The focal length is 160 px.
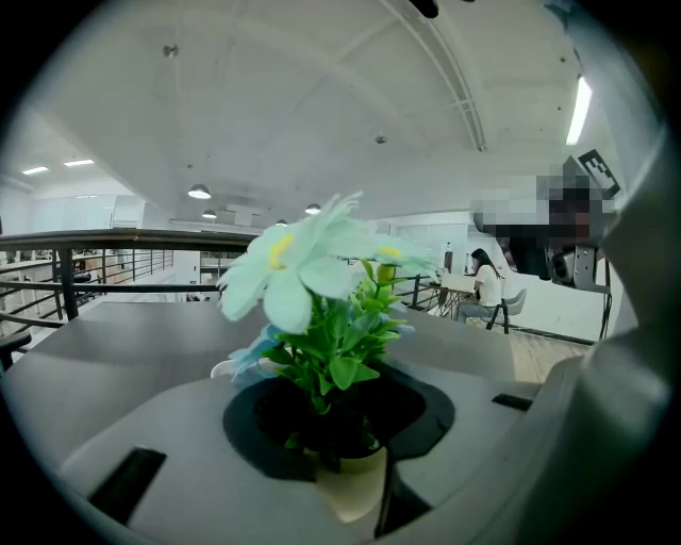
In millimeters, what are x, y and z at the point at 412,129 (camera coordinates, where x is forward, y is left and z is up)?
(2296, -1358, 2684)

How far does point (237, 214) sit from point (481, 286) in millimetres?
6822

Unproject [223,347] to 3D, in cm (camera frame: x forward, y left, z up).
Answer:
(28.6, 25.2, -16.6)

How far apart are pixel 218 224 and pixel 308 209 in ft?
12.860

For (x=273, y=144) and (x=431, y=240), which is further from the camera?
(x=431, y=240)

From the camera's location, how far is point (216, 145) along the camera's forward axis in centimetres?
248.6

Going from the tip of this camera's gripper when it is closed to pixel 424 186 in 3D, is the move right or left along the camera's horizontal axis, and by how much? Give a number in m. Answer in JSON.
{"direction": "right", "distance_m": 1.843}

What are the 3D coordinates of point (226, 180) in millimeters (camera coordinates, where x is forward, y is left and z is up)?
(3894, 3457, 2763)

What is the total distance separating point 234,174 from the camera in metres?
3.698

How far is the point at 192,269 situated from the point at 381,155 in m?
7.639

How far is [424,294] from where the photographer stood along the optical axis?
3.147 metres

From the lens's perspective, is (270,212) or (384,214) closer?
(384,214)

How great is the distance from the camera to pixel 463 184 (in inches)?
99.33

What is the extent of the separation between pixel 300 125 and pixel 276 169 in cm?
174.2

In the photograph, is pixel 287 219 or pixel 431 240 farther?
pixel 287 219

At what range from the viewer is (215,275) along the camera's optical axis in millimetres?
6042

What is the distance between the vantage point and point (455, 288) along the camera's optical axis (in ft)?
4.640

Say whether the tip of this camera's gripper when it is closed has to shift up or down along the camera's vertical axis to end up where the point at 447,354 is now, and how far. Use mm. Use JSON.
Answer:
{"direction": "down", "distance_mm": 150}

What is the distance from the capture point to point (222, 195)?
15.169 ft

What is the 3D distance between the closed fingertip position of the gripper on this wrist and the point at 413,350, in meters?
0.327

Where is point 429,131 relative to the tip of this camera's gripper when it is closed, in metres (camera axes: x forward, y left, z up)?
(2.128, -1.677, 2.708)

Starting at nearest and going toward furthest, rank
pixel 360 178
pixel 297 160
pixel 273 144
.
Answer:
pixel 273 144, pixel 297 160, pixel 360 178

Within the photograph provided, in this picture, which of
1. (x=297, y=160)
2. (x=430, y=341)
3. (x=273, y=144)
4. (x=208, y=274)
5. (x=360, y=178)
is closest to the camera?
(x=430, y=341)

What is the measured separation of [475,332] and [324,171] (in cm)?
478.7

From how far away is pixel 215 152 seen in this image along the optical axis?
8.853 ft

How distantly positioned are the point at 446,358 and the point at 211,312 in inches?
26.91

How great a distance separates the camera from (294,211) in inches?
260.85
